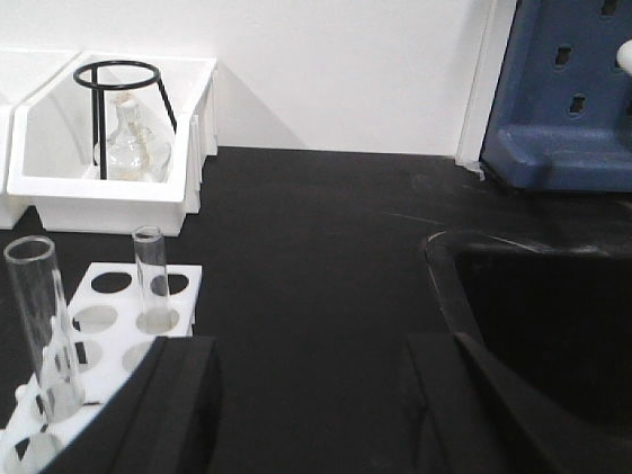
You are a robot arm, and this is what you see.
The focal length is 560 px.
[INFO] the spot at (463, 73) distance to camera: 27in
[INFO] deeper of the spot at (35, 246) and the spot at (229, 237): the spot at (229, 237)
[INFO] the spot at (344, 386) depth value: 16in
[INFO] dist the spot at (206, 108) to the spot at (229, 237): 7in
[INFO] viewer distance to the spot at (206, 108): 25in
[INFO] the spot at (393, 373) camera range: 17in
